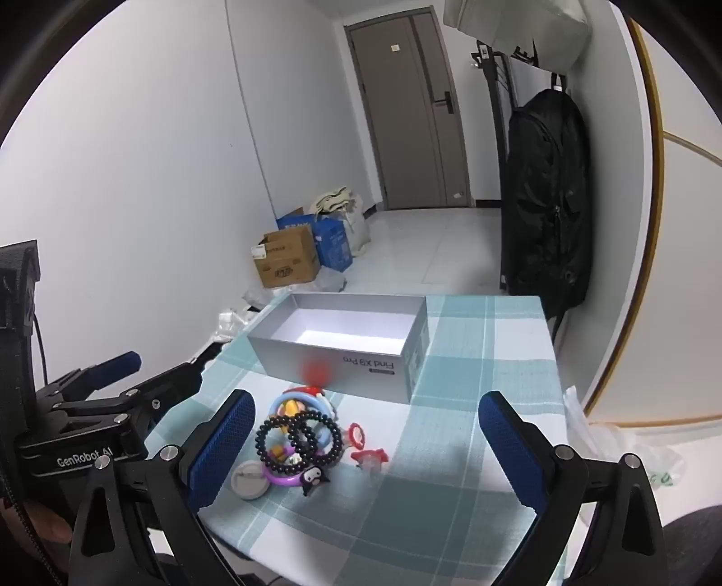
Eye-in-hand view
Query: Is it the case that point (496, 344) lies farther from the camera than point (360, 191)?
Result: No.
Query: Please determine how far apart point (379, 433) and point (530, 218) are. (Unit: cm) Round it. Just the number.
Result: 42
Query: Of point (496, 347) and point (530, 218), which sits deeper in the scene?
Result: point (530, 218)
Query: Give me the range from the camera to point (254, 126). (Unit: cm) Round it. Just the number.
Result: 111
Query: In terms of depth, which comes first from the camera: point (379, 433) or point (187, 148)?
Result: point (379, 433)
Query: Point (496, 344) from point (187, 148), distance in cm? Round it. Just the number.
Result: 125
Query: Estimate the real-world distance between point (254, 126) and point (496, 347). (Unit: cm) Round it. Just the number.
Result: 149
